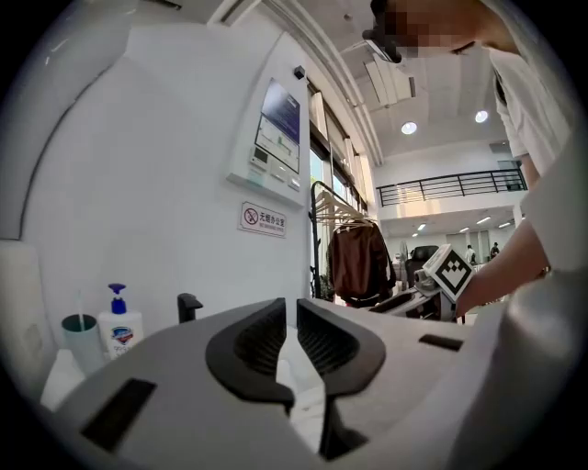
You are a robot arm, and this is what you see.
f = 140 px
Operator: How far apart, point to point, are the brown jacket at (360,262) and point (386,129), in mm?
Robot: Best guess: 5377 mm.
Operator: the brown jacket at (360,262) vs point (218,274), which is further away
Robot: The brown jacket at (360,262), by depth.
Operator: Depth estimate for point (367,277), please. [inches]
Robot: About 41 in from the camera.
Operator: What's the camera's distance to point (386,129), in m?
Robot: It's about 3.66 m away.
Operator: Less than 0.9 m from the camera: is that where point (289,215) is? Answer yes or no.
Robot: yes
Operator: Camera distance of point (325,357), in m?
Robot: Close to 0.06 m.
